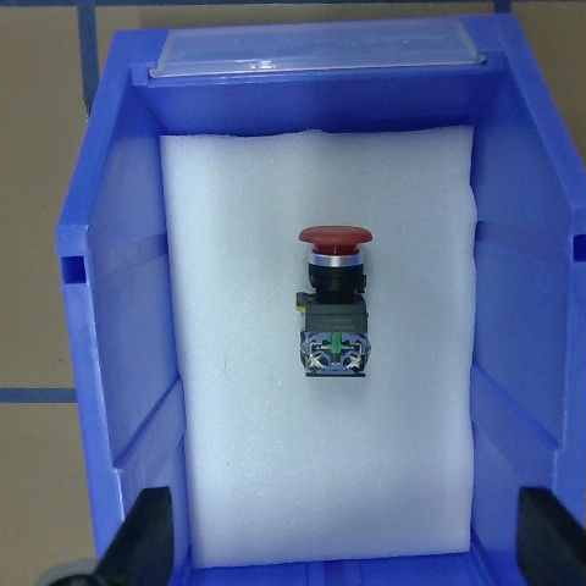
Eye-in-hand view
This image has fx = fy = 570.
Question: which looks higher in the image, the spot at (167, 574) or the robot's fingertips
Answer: In the image, the robot's fingertips appear higher than the spot at (167, 574).

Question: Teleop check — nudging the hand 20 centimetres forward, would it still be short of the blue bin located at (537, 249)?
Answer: nope

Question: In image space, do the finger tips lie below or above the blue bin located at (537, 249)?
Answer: In the photo, the finger tips are below the blue bin located at (537, 249).

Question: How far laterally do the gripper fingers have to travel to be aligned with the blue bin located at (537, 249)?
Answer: The off-center distance of the blue bin located at (537, 249) from the gripper centerline is 8.4 centimetres right.

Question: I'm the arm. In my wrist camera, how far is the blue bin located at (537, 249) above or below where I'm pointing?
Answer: In the gripper's frame, the blue bin located at (537, 249)'s up/down displacement from the approach line is 6.7 centimetres up.

